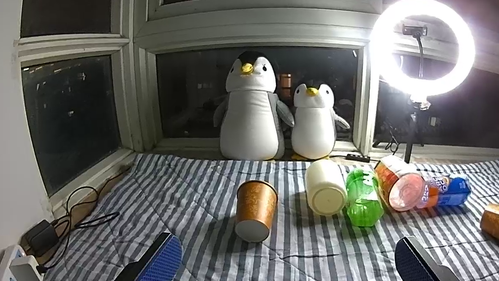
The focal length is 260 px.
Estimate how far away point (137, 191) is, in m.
0.526
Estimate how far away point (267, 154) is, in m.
0.697
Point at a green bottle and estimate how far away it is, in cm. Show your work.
Location: (363, 206)
Edges: (347, 198), (378, 197)
Span in the image = √((378 − 347)² + (198 − 197)²) = 31 px
True span ≈ 5.4 cm
Depth = focal length × true span ÷ span in the image = 260 × 5.4 ÷ 31 = 45.3 cm
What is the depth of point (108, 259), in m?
0.325
